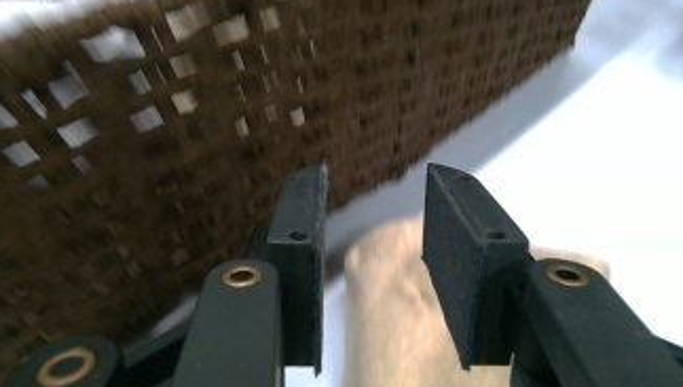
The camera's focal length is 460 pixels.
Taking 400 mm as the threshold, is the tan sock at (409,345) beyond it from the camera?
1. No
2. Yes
1. No
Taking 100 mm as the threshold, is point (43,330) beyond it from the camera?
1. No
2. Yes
2. Yes
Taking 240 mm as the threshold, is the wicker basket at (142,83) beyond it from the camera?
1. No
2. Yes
1. No
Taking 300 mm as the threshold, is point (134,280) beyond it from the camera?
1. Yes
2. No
2. No
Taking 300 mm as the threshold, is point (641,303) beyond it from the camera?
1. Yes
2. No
2. No
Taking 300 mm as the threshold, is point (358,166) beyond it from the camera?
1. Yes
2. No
2. No
